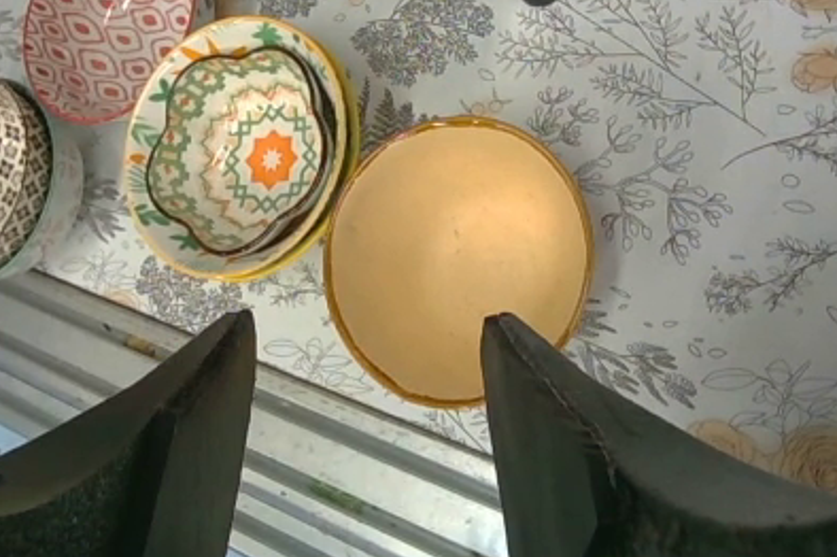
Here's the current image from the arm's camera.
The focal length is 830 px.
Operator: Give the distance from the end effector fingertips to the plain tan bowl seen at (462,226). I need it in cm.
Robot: ~23.4 cm
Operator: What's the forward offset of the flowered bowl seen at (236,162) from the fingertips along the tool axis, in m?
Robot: ~0.200 m
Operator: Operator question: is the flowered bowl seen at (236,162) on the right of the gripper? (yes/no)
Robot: No
